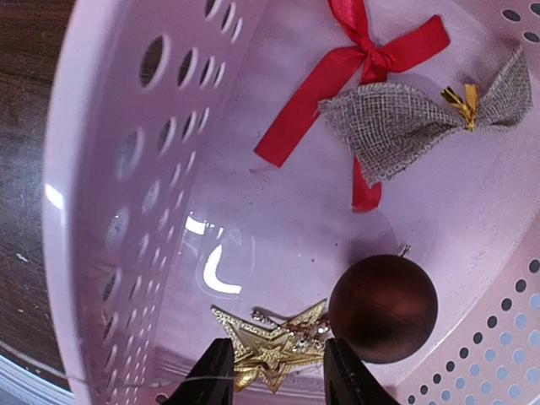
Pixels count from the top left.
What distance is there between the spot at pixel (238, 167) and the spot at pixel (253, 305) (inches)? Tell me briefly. Roughly 2.8 inches.
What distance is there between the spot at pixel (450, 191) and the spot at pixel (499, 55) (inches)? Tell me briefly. Roughly 2.8 inches.
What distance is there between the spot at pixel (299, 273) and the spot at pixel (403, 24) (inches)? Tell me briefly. Roughly 4.7 inches.
